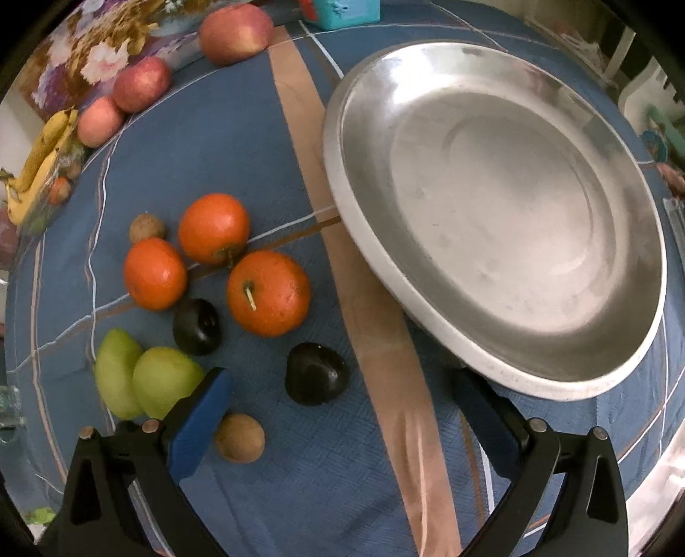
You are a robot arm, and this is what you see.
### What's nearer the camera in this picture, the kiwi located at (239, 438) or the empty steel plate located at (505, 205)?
the kiwi

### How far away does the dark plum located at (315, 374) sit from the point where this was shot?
10cm

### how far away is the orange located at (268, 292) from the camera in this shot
10cm

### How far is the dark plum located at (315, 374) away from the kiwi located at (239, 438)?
5cm

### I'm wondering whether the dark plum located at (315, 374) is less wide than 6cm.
yes

